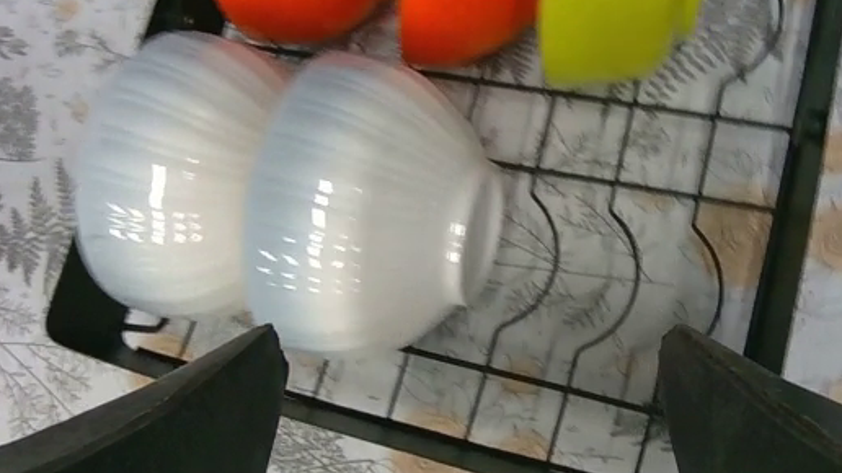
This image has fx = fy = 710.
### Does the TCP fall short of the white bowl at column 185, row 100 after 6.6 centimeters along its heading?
Yes

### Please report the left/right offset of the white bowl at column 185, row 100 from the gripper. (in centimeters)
left: 9.9

